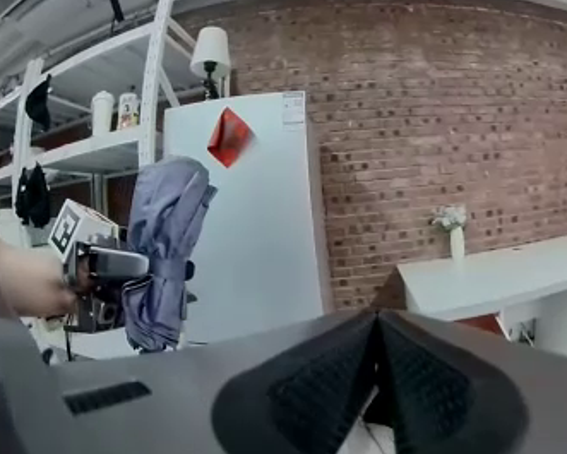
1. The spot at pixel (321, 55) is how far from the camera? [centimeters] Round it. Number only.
135
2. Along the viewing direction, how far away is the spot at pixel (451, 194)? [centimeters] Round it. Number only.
125
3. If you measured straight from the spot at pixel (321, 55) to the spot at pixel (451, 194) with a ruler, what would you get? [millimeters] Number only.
1157
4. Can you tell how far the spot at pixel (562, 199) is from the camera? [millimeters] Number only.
1032
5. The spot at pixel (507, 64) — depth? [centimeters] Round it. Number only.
103
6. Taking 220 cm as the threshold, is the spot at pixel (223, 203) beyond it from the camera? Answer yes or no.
No
